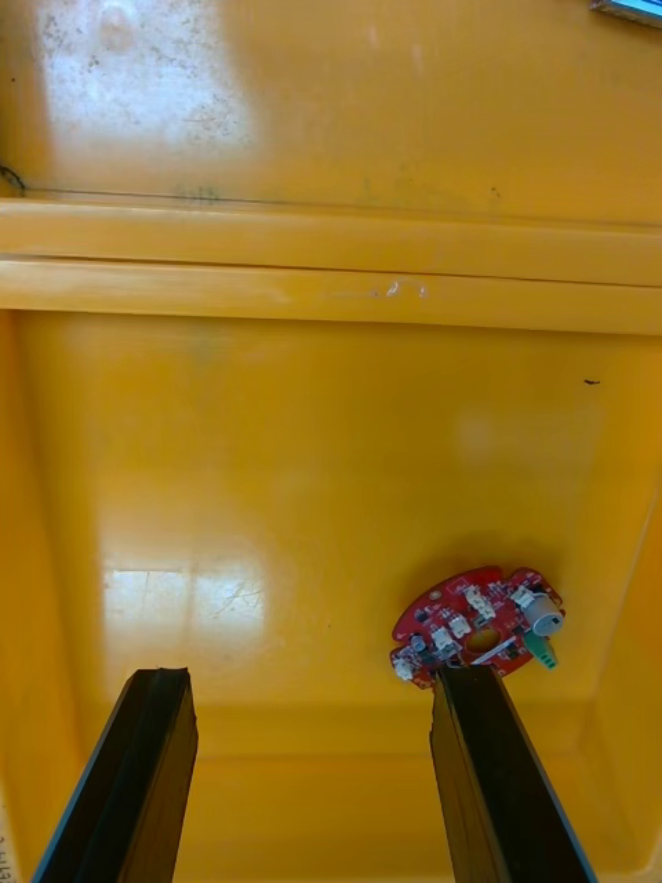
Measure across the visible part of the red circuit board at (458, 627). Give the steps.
Physical size ~ 8.9 cm
Endpoints: (392, 639), (563, 610)
Apparent size = sqrt((563 - 392)**2 + (639 - 610)**2) = 173 px
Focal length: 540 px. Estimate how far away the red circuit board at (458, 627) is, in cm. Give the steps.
Depth = focal length * physical size / apparent size = 540 * 8.9 / 173 = 27.8 cm
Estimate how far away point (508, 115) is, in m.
0.21
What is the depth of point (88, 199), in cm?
21.1
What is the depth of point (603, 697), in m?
0.31
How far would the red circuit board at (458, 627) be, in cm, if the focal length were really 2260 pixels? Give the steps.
Depth = focal length * physical size / apparent size = 2260 * 8.9 / 173 = 116.3 cm
